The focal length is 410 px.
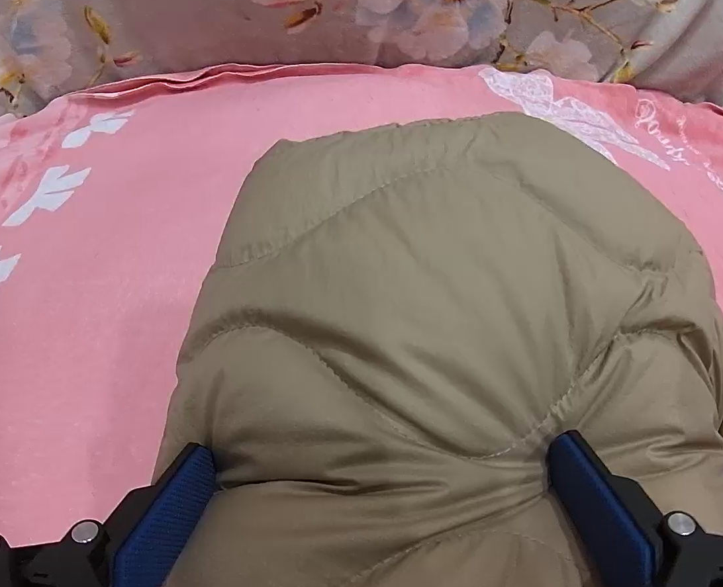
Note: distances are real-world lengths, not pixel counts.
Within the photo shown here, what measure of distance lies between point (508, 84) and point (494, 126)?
0.44 meters

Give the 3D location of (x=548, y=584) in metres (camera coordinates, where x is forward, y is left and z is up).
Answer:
(0.068, -0.042, -0.066)

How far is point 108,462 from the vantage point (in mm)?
152

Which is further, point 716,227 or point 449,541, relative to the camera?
point 716,227

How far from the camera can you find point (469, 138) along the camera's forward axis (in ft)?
0.44

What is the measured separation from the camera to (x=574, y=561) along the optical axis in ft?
0.24

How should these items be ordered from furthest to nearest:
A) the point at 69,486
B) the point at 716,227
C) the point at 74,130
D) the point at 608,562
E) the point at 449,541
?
the point at 74,130 > the point at 716,227 > the point at 69,486 > the point at 449,541 > the point at 608,562

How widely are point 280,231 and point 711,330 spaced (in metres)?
0.15

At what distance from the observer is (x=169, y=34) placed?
1.400 ft

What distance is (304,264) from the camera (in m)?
0.11

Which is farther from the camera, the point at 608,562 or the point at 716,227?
the point at 716,227

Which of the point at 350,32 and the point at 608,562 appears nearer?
the point at 608,562

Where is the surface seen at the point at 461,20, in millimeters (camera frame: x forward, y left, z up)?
(461, -132, 382)

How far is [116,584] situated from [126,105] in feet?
1.99

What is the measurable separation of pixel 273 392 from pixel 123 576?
0.06 meters

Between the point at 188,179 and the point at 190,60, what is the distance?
0.897 feet

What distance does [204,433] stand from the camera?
10.3 cm

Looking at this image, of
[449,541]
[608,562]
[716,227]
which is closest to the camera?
[608,562]

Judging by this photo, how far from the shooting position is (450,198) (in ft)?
0.38

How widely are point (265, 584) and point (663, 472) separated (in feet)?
0.37

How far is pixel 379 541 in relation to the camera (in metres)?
0.08

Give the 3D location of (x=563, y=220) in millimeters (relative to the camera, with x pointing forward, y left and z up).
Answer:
(116, -63, 24)

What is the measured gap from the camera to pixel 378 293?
10.2 cm
